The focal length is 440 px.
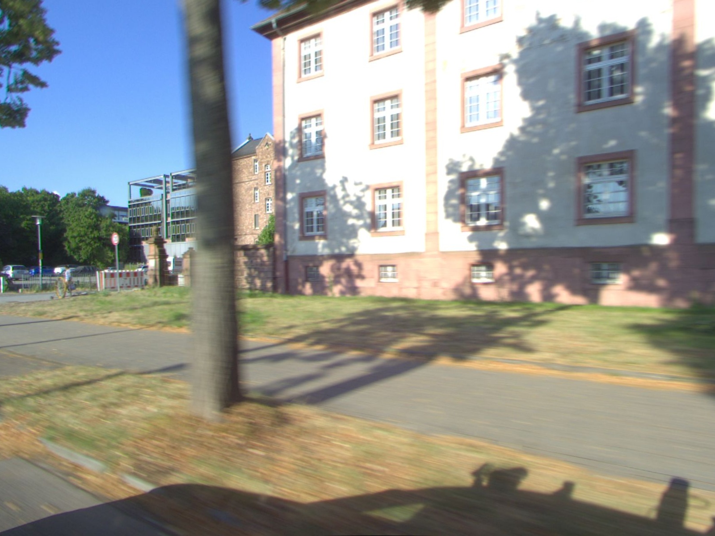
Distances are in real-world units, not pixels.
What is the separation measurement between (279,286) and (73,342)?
39.1 ft

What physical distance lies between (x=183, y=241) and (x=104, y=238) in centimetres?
1457

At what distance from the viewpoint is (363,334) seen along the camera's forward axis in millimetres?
7912

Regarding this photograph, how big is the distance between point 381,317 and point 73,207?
8976 centimetres

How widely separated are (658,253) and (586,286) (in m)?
2.02

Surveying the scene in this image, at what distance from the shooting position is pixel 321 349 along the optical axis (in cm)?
725

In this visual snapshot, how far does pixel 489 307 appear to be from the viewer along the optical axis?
37.8 feet

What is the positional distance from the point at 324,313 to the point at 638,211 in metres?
9.41

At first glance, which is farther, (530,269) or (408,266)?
(408,266)

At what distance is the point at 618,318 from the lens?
929cm

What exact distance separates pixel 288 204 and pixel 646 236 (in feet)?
45.4

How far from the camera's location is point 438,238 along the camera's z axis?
51.7 feet

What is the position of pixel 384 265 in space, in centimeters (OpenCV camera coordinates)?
(106, -11, 1712)

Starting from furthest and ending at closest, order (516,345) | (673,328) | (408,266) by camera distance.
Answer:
(408,266)
(673,328)
(516,345)

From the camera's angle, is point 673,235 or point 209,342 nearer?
point 209,342

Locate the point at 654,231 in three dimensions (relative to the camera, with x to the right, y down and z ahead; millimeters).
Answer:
(8387, -1009, 12074)

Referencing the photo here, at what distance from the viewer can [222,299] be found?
3722 millimetres

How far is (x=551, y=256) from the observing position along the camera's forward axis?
13.6 meters

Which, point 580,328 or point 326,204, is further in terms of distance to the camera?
point 326,204

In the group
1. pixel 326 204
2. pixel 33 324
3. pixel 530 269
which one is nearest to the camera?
pixel 33 324

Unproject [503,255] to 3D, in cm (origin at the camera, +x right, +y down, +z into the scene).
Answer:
(487, -41, 1442)

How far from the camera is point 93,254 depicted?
77.0 metres

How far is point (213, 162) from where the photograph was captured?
372cm
